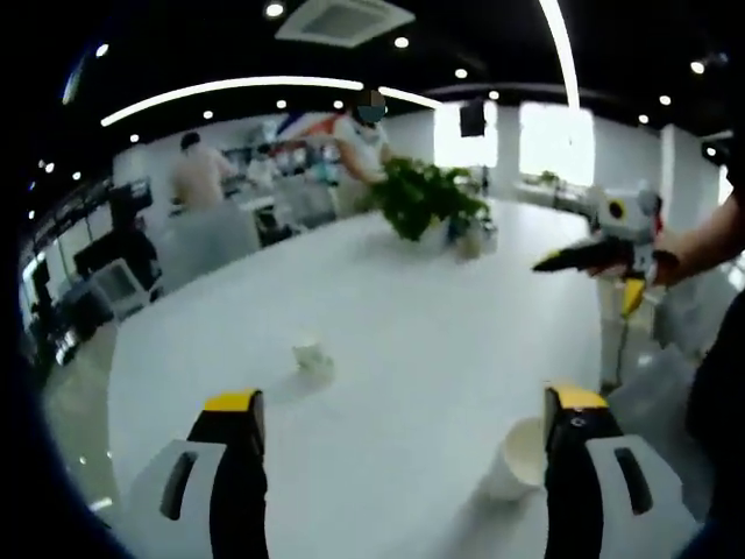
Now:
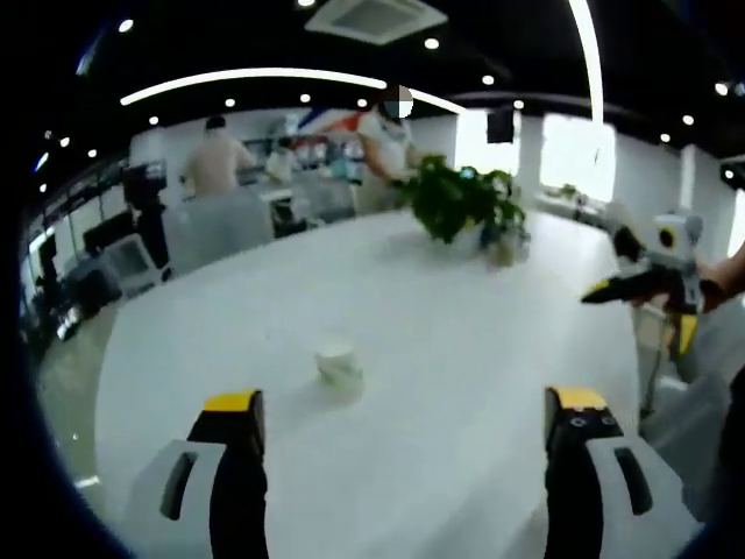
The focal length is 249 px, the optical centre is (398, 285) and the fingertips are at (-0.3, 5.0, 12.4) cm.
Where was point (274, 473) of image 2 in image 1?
[272, 472]
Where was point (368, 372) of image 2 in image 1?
[343, 365]
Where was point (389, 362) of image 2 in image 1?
[361, 355]
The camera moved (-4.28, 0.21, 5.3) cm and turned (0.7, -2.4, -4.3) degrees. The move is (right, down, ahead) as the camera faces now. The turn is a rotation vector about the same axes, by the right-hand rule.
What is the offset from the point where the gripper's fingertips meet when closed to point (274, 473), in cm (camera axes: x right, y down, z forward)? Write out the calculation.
In image 1: (272, 472)
Lens distortion: too large to triangulate
Depth ~ 19.1 cm
Right of the camera ~ -13.9 cm
Down from the camera ~ 20.9 cm
From the fingertips = (right, down, depth) - fingertips = (-13.9, 20.9, 19.1) - (-0.3, 5.0, 12.4) = (-13.6, 15.9, 6.7) cm
Between the fingers? no
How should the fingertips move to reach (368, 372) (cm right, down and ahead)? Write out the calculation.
In image 1: (343, 365)
Lens distortion: too large to triangulate
Depth ~ 34.6 cm
Right of the camera ~ -4.3 cm
Down from the camera ~ 12.6 cm
From the fingertips = (right, down, depth) - fingertips = (-4.3, 12.6, 34.6) - (-0.3, 5.0, 12.4) = (-4.0, 7.6, 22.2) cm
Between the fingers? no
